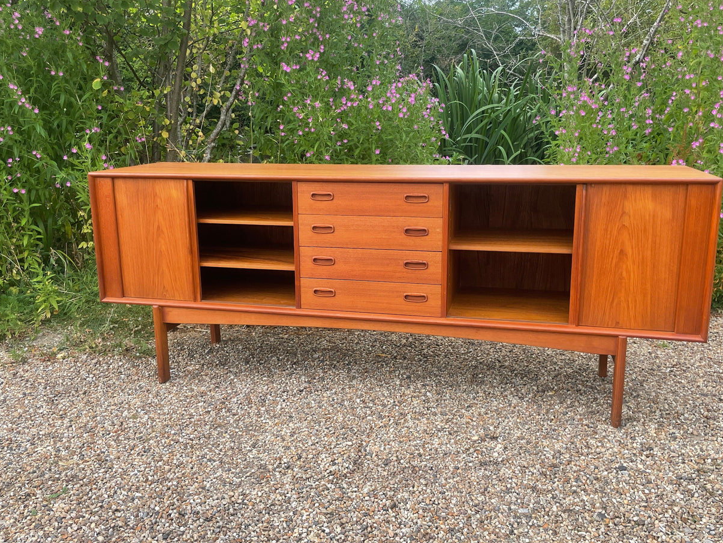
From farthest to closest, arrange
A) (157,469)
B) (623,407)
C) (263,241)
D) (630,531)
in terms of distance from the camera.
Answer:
(263,241), (623,407), (157,469), (630,531)

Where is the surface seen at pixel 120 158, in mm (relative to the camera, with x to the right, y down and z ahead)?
(-1533, -719, 3825)

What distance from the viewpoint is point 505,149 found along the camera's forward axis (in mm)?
4773

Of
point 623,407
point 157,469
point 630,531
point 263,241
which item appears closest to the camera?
point 630,531

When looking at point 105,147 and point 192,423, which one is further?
point 105,147

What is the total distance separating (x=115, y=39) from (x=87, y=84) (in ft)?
1.66

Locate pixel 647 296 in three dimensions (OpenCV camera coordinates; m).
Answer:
(1.05, 0.09, 2.19)

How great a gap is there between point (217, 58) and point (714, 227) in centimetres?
359

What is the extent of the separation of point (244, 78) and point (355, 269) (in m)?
2.24

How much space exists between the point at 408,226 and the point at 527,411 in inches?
35.7

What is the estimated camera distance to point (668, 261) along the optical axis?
214cm

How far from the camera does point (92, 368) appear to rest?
2965 millimetres

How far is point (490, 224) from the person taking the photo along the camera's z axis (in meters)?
2.87

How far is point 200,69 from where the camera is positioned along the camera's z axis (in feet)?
13.7

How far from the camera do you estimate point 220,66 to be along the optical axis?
4493mm

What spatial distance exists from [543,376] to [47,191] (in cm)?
301

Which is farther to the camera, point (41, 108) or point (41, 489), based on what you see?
point (41, 108)

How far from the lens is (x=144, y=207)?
8.72 ft

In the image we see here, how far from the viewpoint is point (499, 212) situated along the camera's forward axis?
287 centimetres

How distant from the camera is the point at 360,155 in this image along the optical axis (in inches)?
147

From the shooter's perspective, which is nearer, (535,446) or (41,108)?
(535,446)

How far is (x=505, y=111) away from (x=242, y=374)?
2.99m

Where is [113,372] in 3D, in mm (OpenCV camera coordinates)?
(-1198, 489, 2921)
